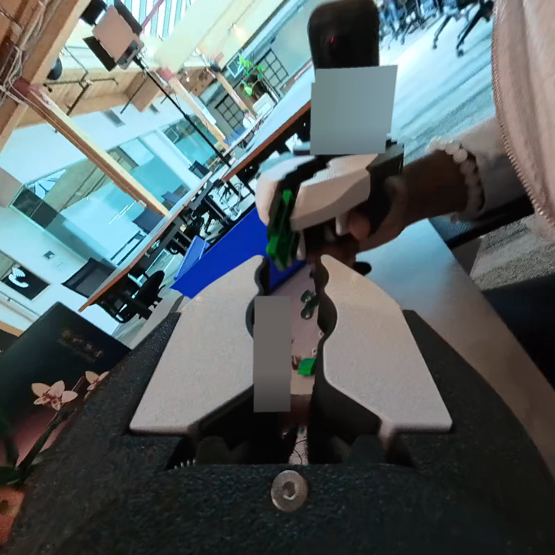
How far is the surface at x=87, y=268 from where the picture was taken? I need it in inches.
124.9
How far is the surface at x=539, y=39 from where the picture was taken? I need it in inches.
5.3
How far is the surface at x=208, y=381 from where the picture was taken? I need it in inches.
2.9
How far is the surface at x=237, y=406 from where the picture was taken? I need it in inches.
2.7
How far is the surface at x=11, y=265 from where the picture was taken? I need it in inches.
183.2
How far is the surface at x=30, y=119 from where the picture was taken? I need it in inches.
198.9
